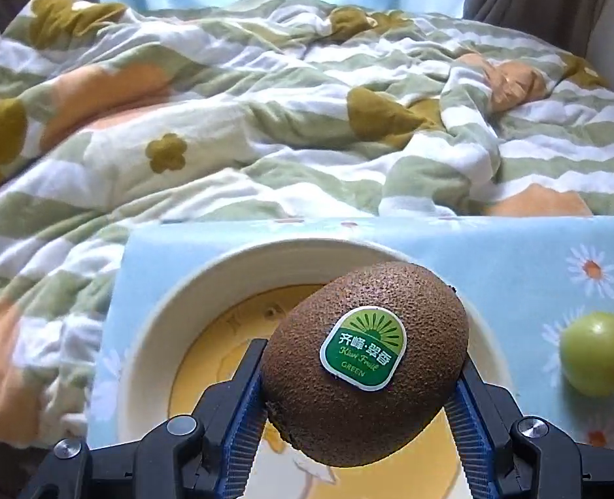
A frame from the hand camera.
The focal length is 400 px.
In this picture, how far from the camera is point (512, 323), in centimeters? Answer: Depth: 23.9 centimeters.
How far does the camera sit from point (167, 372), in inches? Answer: Depth: 8.2 inches.
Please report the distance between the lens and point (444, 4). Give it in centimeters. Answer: It's 122.8 centimeters away.
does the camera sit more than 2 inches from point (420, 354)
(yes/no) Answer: yes
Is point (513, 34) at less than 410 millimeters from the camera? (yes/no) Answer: no
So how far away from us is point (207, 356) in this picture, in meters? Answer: Its depth is about 0.222 meters.
